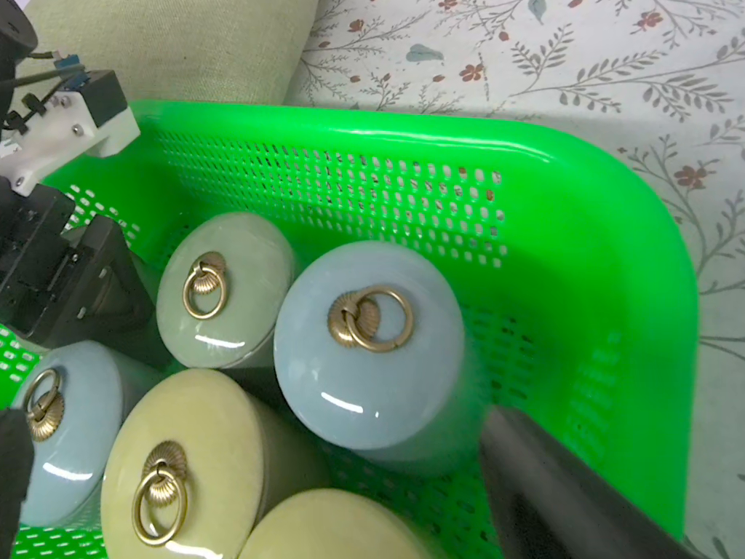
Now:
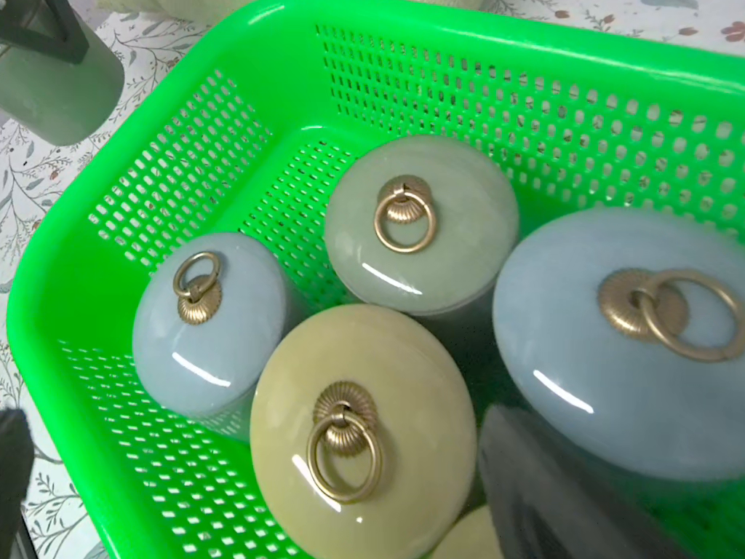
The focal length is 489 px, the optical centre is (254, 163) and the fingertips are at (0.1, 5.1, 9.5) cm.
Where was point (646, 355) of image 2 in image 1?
[355, 357]
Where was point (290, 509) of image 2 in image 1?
out of view
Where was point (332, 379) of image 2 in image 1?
[153, 444]
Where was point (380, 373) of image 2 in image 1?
[187, 426]
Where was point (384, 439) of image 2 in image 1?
[190, 478]
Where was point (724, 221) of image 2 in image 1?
[450, 231]
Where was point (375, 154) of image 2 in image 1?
[189, 238]
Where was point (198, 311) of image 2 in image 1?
[45, 426]
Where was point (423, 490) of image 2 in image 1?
[223, 511]
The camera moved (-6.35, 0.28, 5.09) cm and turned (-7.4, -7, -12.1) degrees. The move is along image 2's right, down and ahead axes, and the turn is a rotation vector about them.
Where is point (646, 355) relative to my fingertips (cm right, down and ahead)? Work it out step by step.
Same point in image 1: (355, 357)
Lens distortion: small
Without the rotation = (355, 357) rotated by (7.4, 7, 12.1) degrees = (377, 314)
Shift in x = 377 − 646 = -269 px
Pixels from centre = 377 − 254 = 123 px
Depth = (focal length × move right − pixels from centre × move ahead) / shift = (489 × (-6.35) − 123 × 5.09) / (-269) = (-3105.15 − 626.07) / (-269) = -3731.22 / (-269) = 13.9 cm
Right of the camera ≈ 11.2 cm
Down from the camera ≈ 5.1 cm
Offset = (right, down, depth) − fingertips = (11.2, 5.1, 13.9) − (0.1, 5.1, 9.5) = (11.1, 0.0, 4.4) cm
Between the fingers? no
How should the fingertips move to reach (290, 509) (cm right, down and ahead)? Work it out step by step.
Same point in image 1: out of view, so can't triangulate
Depth ≈ 16.0 cm
Right of the camera ≈ 1.2 cm
Down from the camera ≈ 10.6 cm
Offset = (right, down, depth) − fingertips = (1.2, 10.6, 16.0) − (0.1, 5.1, 9.5) = (1.1, 5.5, 6.5) cm
Between the fingers? no
